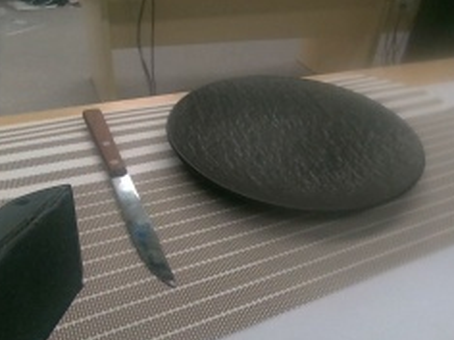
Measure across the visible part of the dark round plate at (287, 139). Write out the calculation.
Actual span ≈ 20.1 cm
Edges: (169, 128), (425, 160)
Apparent span = √((425 - 169)² + (160 - 128)²) = 258 px
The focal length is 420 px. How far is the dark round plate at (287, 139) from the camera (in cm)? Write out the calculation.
Depth = focal length · actual span / apparent span = 420 · 20.1 / 258 = 32.7 cm
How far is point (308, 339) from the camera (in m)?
0.216
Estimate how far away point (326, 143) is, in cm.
35.7
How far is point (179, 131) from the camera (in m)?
0.330
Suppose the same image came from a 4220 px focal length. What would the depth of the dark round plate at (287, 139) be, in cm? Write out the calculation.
Depth = focal length · actual span / apparent span = 4220 · 20.1 / 258 = 328.8 cm
